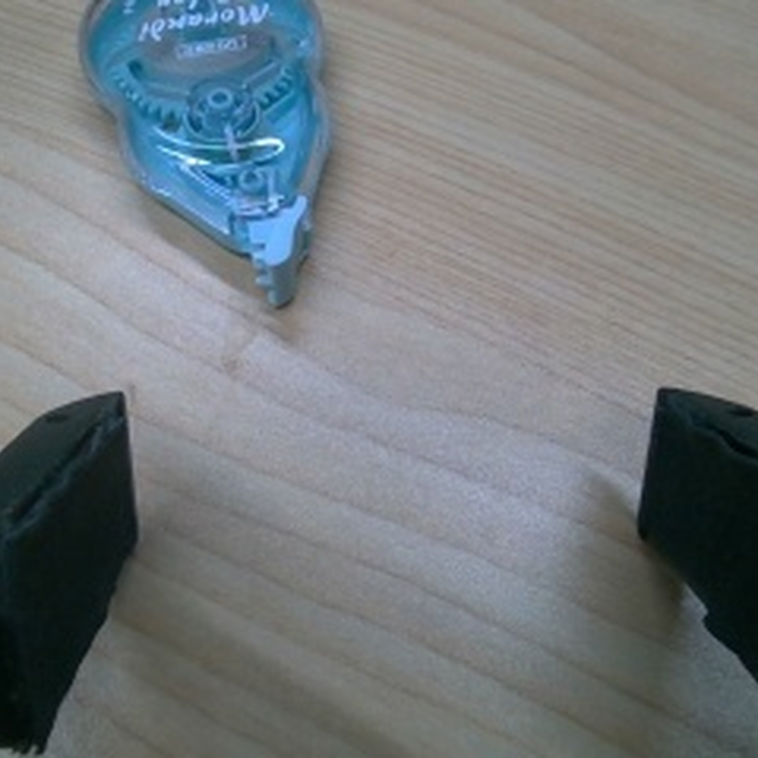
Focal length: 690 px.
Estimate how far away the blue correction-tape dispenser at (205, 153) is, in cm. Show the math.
Physical size ≈ 3.9 cm
Edges: (124, 153), (326, 153)
Size in the image = 326 − 124 = 202 px
Depth = focal length × physical size / size in the image = 690 × 3.9 / 202 = 13.3 cm
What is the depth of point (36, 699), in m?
0.061
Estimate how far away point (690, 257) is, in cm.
12.9
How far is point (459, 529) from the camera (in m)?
0.104
